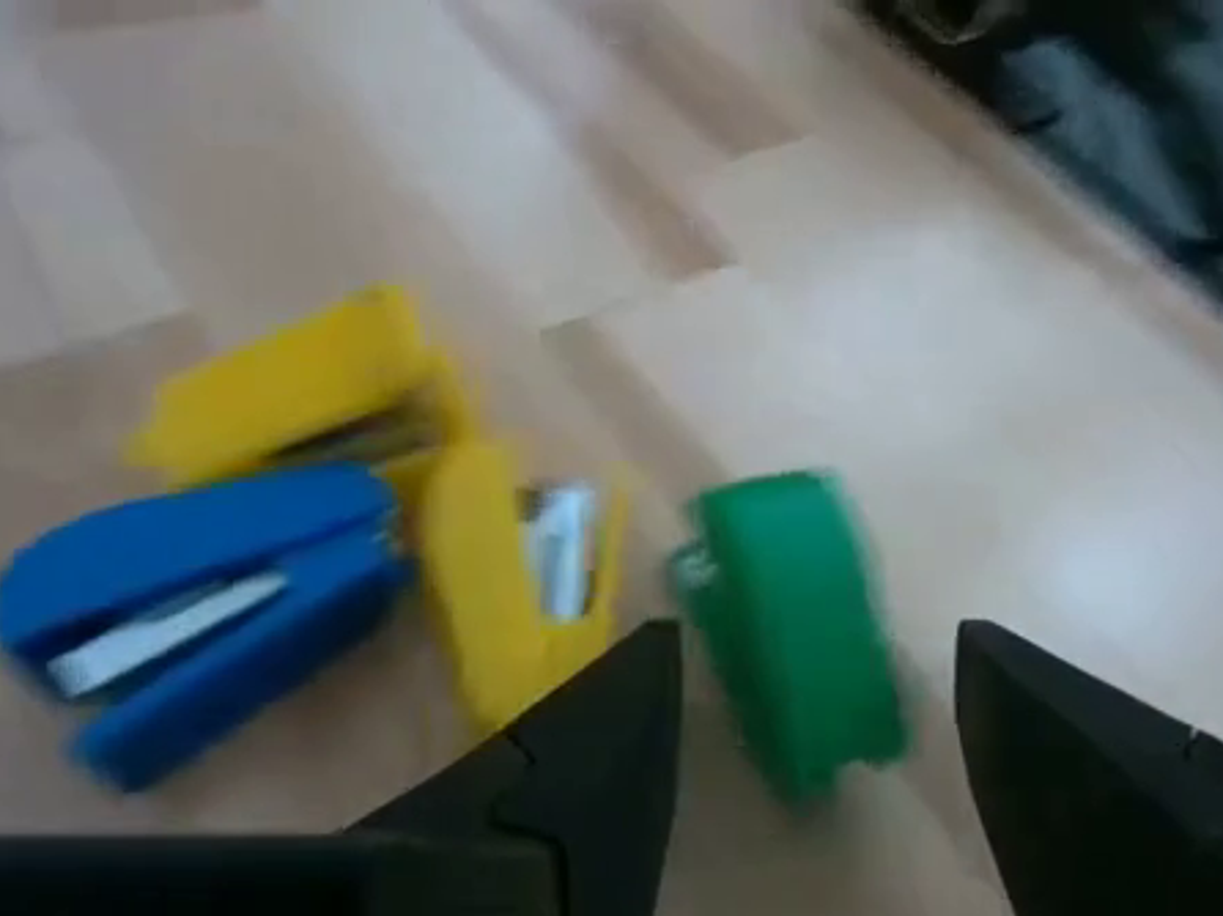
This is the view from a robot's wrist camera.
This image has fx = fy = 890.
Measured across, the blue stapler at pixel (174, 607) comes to 2.5 centimeters.
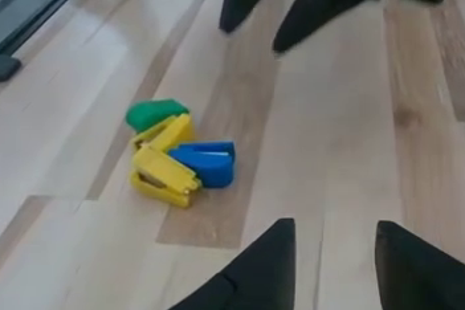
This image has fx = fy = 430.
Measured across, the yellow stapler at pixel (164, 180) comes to 2.6 centimeters.
